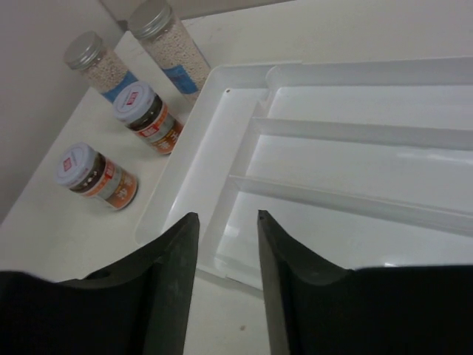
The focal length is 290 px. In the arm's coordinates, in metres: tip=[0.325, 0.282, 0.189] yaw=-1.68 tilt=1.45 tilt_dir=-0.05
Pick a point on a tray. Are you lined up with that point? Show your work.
Tray: at (353, 151)
Going straight down, the gripper lands at: (305, 284)
Gap right in the image: about 0.072 m
Gap up in the image: about 0.130 m
Image right, in the arm's axes = (cos(yaw), sin(yaw)) = (cos(-1.68), sin(-1.68)) = (-0.109, -0.994)
Image up, in the arm's axes = (-sin(yaw), cos(yaw)) = (0.994, -0.109)
Move = gap right * image right + gap up * image up = 0.072 * (-0.109, -0.994) + 0.130 * (0.994, -0.109) = (0.121, -0.086) m
Goal = tip + move = (0.325, 0.282) + (0.121, -0.086) = (0.446, 0.196) m
Length of the move = sqrt(0.121^2 + (-0.086)^2) = 0.148 m
Lined up (within 0.02 m)? 0.148 >= 0.02, so no
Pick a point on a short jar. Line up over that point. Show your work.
Short jar: at (87, 173)
Going straight down, the gripper lands at: (305, 284)
Gap right in the image: about -0.231 m
Gap up in the image: about 0.137 m
Image right, in the arm's axes = (cos(yaw), sin(yaw)) = (cos(-1.68), sin(-1.68)) = (-0.109, -0.994)
Image up, in the arm's axes = (-sin(yaw), cos(yaw)) = (0.994, -0.109)
Move = gap right * image right + gap up * image up = -0.231 * (-0.109, -0.994) + 0.137 * (0.994, -0.109) = (0.161, 0.215) m
Goal = tip + move = (0.325, 0.282) + (0.161, 0.215) = (0.486, 0.497) m
Length of the move = sqrt(0.161^2 + 0.215^2) = 0.269 m
Lined up before moving (within 0.02 m)? 0.269 >= 0.02, so no
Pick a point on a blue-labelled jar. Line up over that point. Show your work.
Blue-labelled jar: at (87, 55)
Going straight down, the gripper lands at: (305, 284)
Gap right in the image: about -0.210 m
Gap up in the image: about 0.276 m
Image right, in the arm's axes = (cos(yaw), sin(yaw)) = (cos(-1.68), sin(-1.68)) = (-0.109, -0.994)
Image up, in the arm's axes = (-sin(yaw), cos(yaw)) = (0.994, -0.109)
Move = gap right * image right + gap up * image up = -0.210 * (-0.109, -0.994) + 0.276 * (0.994, -0.109) = (0.297, 0.179) m
Goal = tip + move = (0.325, 0.282) + (0.297, 0.179) = (0.622, 0.461) m
Length of the move = sqrt(0.297^2 + 0.179^2) = 0.347 m
Lined up before moving (within 0.02 m)? 0.347 >= 0.02, so no
